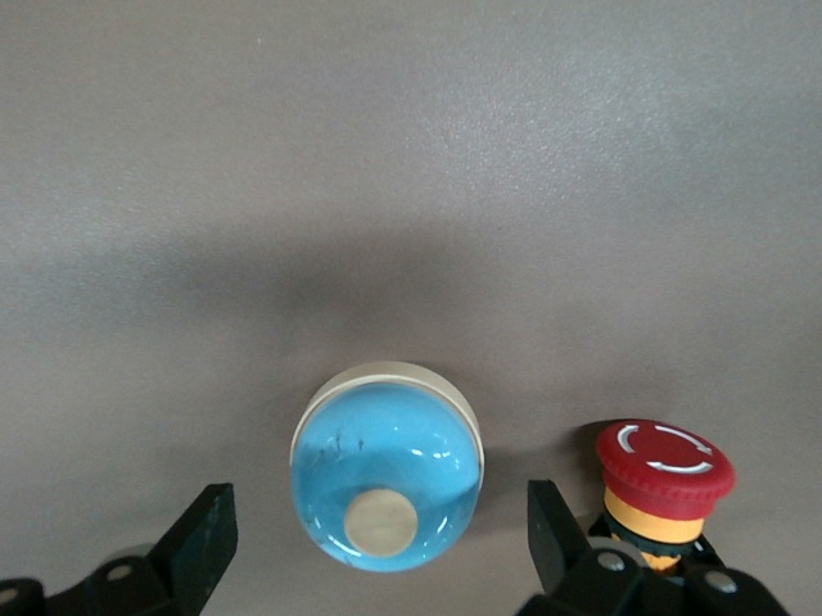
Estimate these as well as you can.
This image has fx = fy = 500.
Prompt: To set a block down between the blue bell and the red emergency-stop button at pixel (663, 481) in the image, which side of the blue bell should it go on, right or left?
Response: right

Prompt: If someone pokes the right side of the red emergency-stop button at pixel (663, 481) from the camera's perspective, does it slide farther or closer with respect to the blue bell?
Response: closer

